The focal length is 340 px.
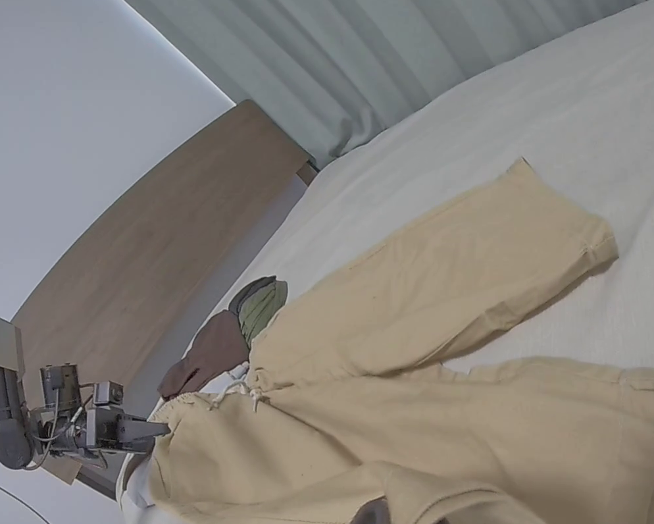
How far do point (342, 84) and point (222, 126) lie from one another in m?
0.500

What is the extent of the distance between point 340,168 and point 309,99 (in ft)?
1.157

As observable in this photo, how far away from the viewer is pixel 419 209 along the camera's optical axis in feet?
1.630

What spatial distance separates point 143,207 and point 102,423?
0.879 meters

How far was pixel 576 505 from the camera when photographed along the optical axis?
0.094 m

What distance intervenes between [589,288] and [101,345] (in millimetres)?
1148

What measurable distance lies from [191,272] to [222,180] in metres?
0.382

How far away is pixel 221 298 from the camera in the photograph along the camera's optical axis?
1187mm

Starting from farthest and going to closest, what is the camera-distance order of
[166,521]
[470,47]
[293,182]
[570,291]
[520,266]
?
1. [293,182]
2. [470,47]
3. [166,521]
4. [520,266]
5. [570,291]

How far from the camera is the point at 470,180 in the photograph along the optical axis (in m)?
0.447

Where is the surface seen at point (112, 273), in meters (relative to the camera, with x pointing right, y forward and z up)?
(-0.673, 1.014, -0.016)

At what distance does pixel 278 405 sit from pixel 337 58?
1.241m

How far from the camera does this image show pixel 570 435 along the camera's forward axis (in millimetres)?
118

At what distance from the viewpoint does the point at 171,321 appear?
106.0 centimetres

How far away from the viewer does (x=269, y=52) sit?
1.275m

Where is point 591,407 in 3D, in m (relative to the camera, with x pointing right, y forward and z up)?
(0.123, 0.120, -0.066)

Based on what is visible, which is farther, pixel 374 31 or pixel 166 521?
pixel 374 31

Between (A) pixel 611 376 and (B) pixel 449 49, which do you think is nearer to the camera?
(A) pixel 611 376

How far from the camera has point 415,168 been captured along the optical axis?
2.151 feet

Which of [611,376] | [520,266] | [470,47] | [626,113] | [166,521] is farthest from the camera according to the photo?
[470,47]

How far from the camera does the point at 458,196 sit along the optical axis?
0.413 metres

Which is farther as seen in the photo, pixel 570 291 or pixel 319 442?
pixel 319 442

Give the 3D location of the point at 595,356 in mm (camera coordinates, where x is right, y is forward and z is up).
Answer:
(152, 151, -49)
